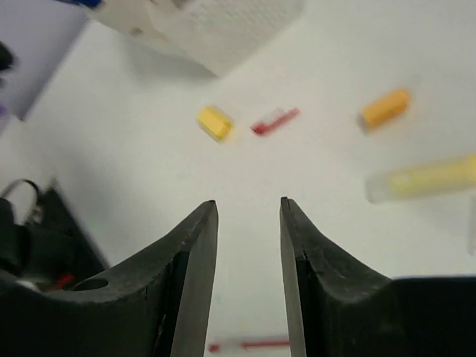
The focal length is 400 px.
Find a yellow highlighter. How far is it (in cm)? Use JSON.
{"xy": [456, 174], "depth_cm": 29.3}
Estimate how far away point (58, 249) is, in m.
0.45
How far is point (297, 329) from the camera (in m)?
0.08
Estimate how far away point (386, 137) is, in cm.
33.5
